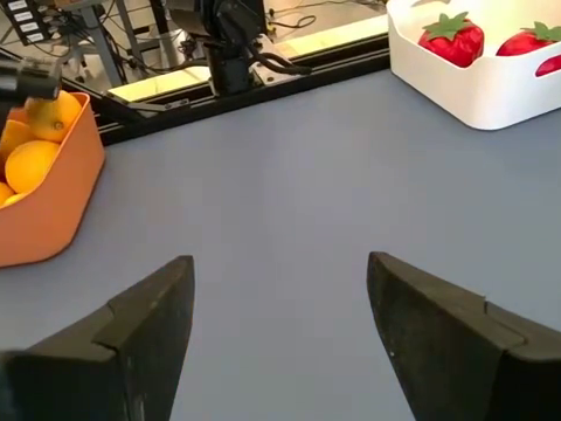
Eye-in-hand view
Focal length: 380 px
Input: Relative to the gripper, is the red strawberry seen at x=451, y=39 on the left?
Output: No.
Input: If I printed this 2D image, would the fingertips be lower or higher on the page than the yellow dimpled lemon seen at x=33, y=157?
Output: The fingertips are lower in the 2D image.
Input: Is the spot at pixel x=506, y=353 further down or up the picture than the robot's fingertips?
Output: In the picture, the spot at pixel x=506, y=353 appears further down.
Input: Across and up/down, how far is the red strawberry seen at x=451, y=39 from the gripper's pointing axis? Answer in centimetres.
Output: It's 20.7 centimetres right and 8.3 centimetres up.
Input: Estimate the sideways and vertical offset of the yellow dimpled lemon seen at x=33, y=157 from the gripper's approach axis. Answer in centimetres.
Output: It's 21.5 centimetres left and 2.8 centimetres down.
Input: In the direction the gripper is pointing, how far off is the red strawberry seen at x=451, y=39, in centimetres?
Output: Looks like 32.8 centimetres.
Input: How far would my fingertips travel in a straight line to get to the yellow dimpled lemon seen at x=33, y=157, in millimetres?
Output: Close to 349 millimetres.
